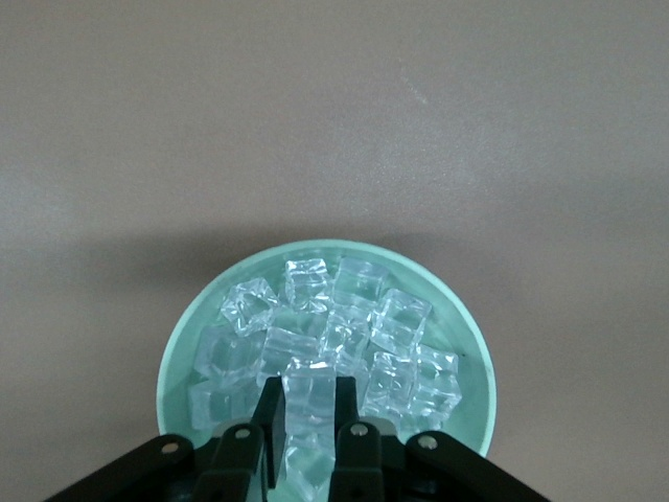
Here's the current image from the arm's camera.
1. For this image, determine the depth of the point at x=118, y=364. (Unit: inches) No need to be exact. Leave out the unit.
8
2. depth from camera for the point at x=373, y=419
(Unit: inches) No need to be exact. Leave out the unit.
5
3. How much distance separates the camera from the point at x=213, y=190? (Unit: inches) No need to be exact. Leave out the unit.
8
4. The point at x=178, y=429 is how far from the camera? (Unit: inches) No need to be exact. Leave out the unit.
7
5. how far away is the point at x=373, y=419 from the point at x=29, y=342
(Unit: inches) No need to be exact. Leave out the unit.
7
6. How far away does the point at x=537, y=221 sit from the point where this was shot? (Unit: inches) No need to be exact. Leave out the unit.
8
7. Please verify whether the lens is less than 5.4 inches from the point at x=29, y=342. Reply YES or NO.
NO
